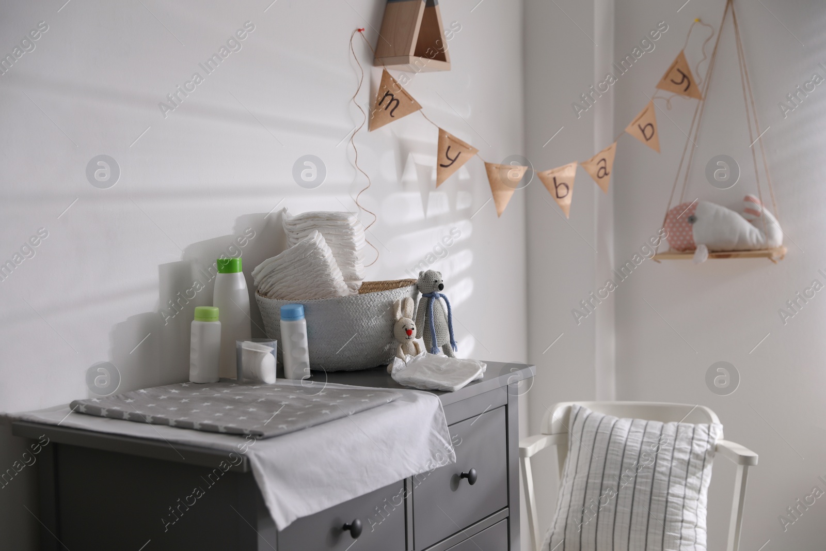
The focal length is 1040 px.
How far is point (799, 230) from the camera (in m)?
2.729
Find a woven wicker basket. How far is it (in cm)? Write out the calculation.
Location: (346, 326)
Edge pixels: (267, 335), (414, 299)
Apparent span = √((414 − 267)² + (335 − 299)²) = 151 px
Real span ≈ 27.8 cm
Depth = focal length × real span / apparent span = 1040 × 27.8 / 151 = 191.5 cm
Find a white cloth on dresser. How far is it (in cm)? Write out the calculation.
Location: (313, 449)
Edge pixels: (12, 415), (455, 455)
Apparent span = √((455 − 12)² + (455 − 415)²) = 445 px
Real span ≈ 65.6 cm
Depth = focal length × real span / apparent span = 1040 × 65.6 / 445 = 153.3 cm
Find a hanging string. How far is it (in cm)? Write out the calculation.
Location: (353, 140)
Edge pixels: (355, 30), (368, 266)
Apparent span = √((368 − 355)² + (266 − 30)²) = 236 px
Real span ≈ 52.5 cm
Depth = focal length × real span / apparent span = 1040 × 52.5 / 236 = 231.4 cm
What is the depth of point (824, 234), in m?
2.699
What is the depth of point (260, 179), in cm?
206.0
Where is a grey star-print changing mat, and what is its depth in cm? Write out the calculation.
Location: (236, 406)
Edge pixels: (70, 406), (400, 394)
Apparent span = √((400 − 70)² + (406 − 394)²) = 330 px
Real span ≈ 51.8 cm
Depth = focal length × real span / apparent span = 1040 × 51.8 / 330 = 163.2 cm
